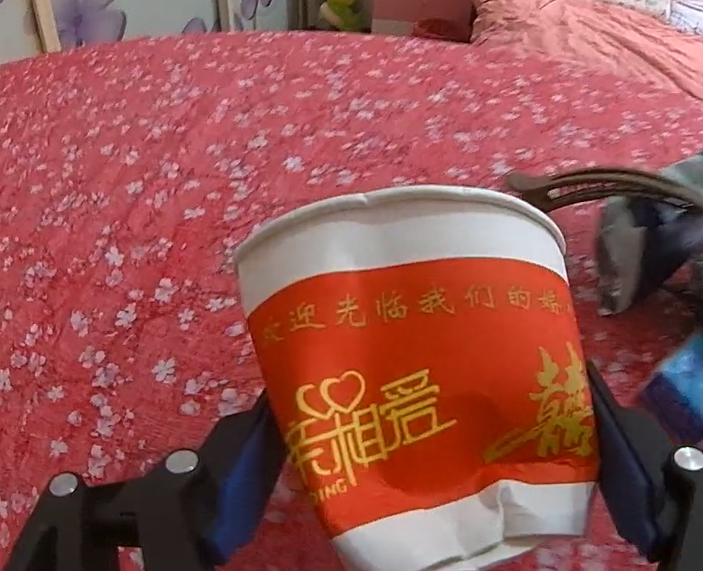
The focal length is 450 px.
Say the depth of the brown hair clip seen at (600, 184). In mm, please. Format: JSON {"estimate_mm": 168}
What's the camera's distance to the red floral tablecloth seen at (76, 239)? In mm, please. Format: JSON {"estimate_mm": 213}
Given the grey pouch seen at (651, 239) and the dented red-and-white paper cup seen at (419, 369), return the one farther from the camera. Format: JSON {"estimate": "grey pouch"}
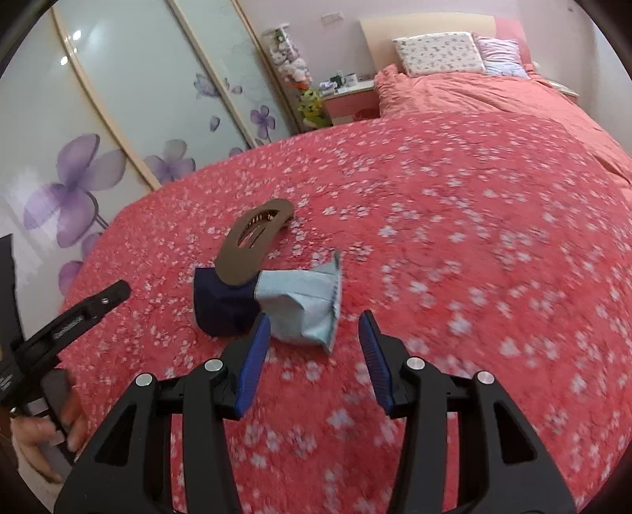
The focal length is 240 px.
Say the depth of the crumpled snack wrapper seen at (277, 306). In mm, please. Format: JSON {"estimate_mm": 135}
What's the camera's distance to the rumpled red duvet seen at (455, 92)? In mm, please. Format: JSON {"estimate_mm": 938}
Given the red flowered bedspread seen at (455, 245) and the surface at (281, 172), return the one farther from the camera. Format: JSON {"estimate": "surface at (281, 172)"}
